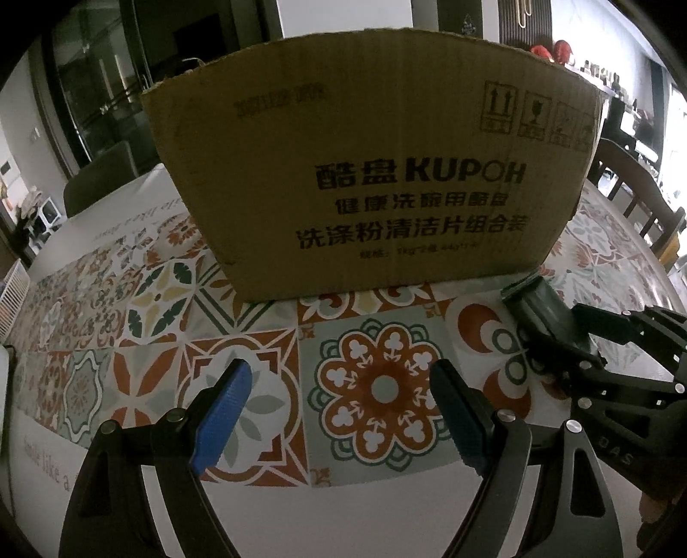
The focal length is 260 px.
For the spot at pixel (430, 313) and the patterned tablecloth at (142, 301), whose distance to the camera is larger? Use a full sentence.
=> Comparing the patterned tablecloth at (142, 301) and the spot at pixel (430, 313), the more distant object is the patterned tablecloth at (142, 301).
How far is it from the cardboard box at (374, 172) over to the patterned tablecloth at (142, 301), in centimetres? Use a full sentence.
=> The vector from the cardboard box at (374, 172) to the patterned tablecloth at (142, 301) has a length of 23.2cm.
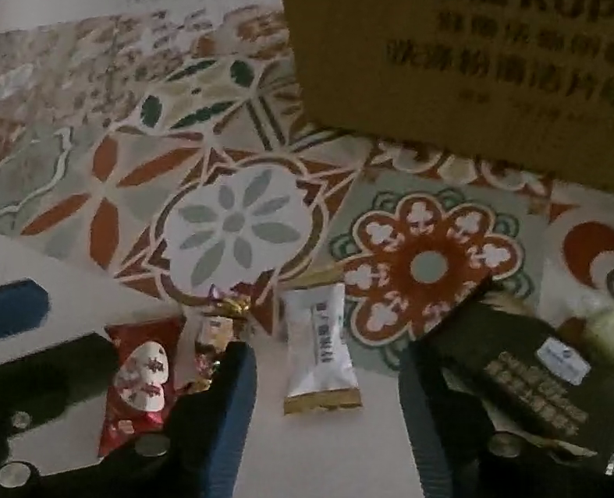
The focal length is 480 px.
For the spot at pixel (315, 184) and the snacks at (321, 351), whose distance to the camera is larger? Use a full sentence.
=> Comparing the snacks at (321, 351) and the spot at pixel (315, 184), the more distant object is the spot at pixel (315, 184).
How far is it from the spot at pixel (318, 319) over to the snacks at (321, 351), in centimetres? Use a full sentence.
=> The vector from the spot at pixel (318, 319) to the snacks at (321, 351) has a length of 1.2cm.
